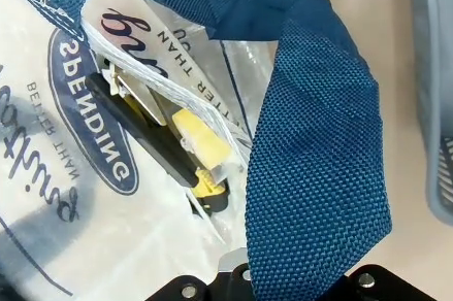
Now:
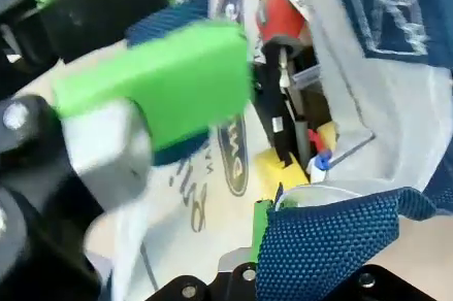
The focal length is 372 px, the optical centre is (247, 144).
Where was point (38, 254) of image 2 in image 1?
on the gripper
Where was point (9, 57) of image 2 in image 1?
out of view
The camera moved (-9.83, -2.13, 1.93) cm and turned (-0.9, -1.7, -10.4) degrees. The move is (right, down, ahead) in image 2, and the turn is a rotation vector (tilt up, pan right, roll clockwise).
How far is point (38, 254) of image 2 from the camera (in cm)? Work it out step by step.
In image 1: it moves with the camera, so can't triangulate
Depth: about 4.9 cm
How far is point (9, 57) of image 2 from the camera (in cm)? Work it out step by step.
In image 1: out of view, so can't triangulate
Depth: about 8.8 cm
